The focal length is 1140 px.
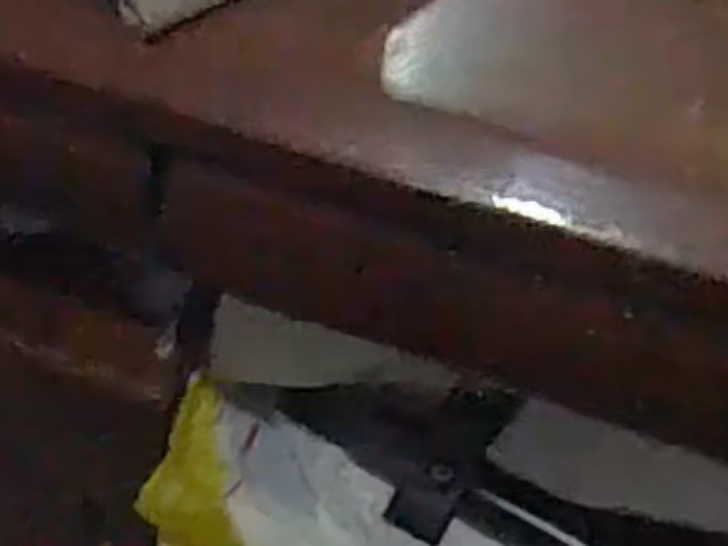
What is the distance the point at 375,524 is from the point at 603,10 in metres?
0.303

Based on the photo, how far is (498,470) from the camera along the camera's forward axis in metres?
0.627

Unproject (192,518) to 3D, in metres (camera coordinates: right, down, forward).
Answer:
(-0.091, 0.129, 0.608)

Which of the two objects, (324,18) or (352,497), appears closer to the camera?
(324,18)

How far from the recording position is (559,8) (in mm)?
449

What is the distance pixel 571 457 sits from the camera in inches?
24.41

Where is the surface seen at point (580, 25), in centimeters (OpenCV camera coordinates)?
(8.1, -9.5, 44.8)

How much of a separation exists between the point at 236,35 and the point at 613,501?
32.3cm

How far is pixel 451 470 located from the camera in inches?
24.72

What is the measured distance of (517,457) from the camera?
624mm

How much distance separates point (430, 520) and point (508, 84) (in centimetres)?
27.3

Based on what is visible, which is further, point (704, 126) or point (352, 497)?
point (352, 497)

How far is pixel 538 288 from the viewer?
1.480 feet

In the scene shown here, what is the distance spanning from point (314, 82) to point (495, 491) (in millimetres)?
281

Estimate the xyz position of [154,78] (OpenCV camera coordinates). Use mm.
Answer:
(-77, -72, 412)

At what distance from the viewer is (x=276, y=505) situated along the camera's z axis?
616 mm

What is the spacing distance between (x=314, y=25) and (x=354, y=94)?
32 mm

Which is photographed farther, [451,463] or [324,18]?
[451,463]

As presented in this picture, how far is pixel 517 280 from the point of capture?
1.483ft

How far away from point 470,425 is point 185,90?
285 millimetres

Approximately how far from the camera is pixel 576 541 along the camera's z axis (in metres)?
0.625
